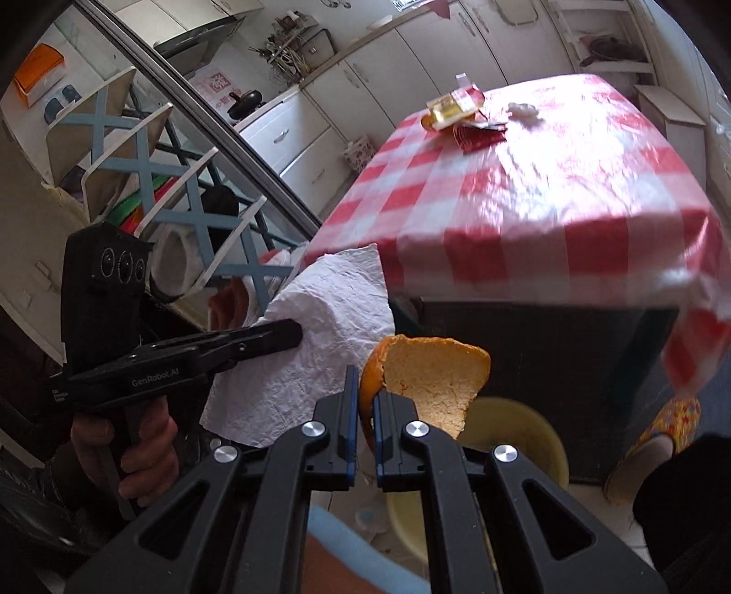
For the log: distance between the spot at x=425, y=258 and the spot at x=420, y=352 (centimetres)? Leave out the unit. 15.3
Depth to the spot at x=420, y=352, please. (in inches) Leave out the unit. 5.1
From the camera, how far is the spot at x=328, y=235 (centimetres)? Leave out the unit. 38.5
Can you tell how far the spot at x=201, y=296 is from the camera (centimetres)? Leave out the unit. 67.5
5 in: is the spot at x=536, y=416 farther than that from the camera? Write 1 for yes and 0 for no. 1
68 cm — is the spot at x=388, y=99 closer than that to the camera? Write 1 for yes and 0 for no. 0
